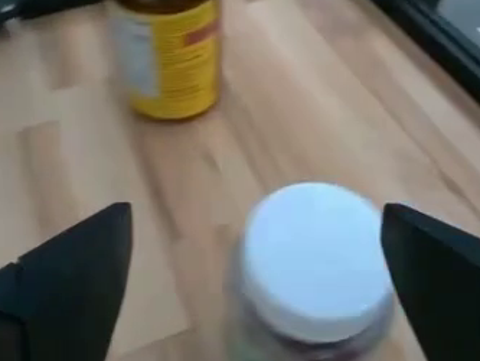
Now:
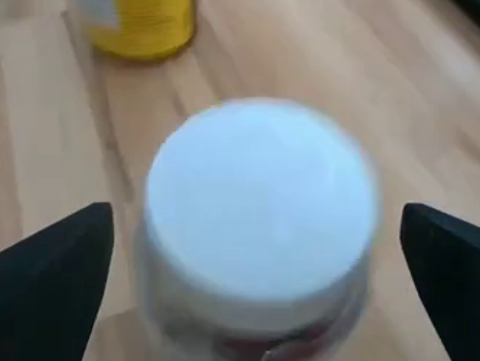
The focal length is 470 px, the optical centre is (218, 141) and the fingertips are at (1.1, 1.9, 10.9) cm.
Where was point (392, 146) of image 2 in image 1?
[386, 183]
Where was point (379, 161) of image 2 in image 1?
[377, 197]
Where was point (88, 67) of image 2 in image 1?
[130, 127]
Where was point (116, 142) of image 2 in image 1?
[160, 190]
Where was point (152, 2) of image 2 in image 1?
[186, 78]
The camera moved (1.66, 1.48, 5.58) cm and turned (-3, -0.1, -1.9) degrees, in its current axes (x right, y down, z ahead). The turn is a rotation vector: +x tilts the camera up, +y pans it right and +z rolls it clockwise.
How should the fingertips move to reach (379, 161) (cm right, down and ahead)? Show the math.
In image 1: (377, 197)
Lens distortion: small, but the shift is too small to rely on once the turn is undone
Depth: about 24.5 cm
Right of the camera = (x - centre x) * depth / focal length = (379 - 218) * 24.5 / 470 = 8.4 cm
Down from the camera = (y - centre y) * depth / focal length = (161 - 141) * 24.5 / 470 = 1.0 cm
Offset = (right, down, depth) - fingertips = (8.4, 1.0, 24.5) - (1.1, 1.9, 10.9) = (7.3, -0.9, 13.6) cm
Between the fingers? no
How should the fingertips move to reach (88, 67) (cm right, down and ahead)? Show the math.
In image 1: (130, 127)
Lens distortion: small
Without the rotation = (130, 127) rotated by (3, 0.1, 1.9) degrees = (132, 99)
Disparity in x = 132 - 88 = 44 px
Pixels from centre = 132 - 218 = -86 px
Depth = (focal length * move right - pixels from centre * move ahead) / disparity = (470 * 1.66 - (-86) * 5.58) / 44 = (780.2 - (-479.88)) / 44 = 1260.08 / 44 = 28.6 cm
Right of the camera = (x - centre x) * depth / focal length = (88 - 218) * 28.6 / 470 = -7.9 cm
Down from the camera = (y - centre y) * depth / focal length = (67 - 141) * 28.6 / 470 = -4.5 cm
Offset = (right, down, depth) - fingertips = (-7.9, -4.5, 28.6) - (1.1, 1.9, 10.9) = (-9.0, -6.4, 17.7) cm
Between the fingers? no
